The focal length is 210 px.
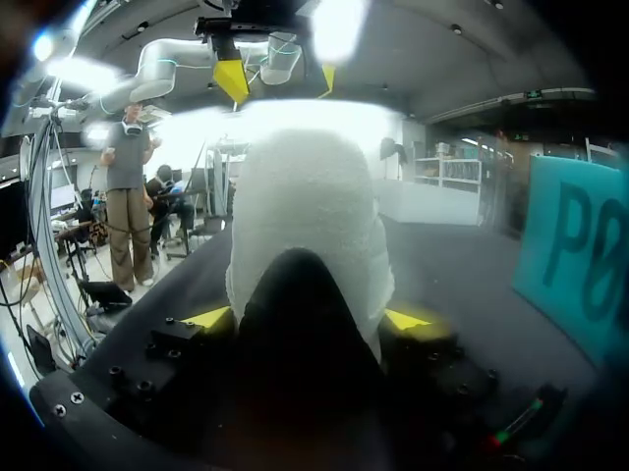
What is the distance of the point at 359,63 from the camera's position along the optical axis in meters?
2.808

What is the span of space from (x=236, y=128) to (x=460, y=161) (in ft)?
12.011

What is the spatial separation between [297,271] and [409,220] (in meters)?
0.470

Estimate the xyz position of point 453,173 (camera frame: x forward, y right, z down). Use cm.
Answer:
(311.1, 279.2, -124.7)

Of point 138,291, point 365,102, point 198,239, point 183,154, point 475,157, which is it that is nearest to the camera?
point 138,291

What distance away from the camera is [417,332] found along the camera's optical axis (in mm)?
71

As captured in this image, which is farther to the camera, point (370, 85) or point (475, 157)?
point (370, 85)

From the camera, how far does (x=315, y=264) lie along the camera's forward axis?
7.1 centimetres

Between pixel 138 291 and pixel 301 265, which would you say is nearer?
pixel 301 265

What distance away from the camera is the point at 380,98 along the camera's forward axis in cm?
396.3

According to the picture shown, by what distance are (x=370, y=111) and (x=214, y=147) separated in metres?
3.976

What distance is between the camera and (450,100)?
108.98 inches

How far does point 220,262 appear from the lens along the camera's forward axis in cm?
23.6

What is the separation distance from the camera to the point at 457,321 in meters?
0.123

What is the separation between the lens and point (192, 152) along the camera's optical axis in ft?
11.849

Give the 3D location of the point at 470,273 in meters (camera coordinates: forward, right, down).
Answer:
(0.197, 0.202, 0.044)

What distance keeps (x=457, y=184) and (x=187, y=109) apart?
5.706 meters

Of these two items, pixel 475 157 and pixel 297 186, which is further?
pixel 475 157

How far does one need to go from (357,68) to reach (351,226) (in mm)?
4577

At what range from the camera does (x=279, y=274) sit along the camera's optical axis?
70 mm

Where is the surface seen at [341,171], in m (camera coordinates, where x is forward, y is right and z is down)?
(0.068, 0.012, -0.023)

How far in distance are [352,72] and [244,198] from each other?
186.08 inches

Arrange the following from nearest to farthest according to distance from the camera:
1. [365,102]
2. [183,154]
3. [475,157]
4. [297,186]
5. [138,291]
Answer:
1. [297,186]
2. [138,291]
3. [475,157]
4. [183,154]
5. [365,102]
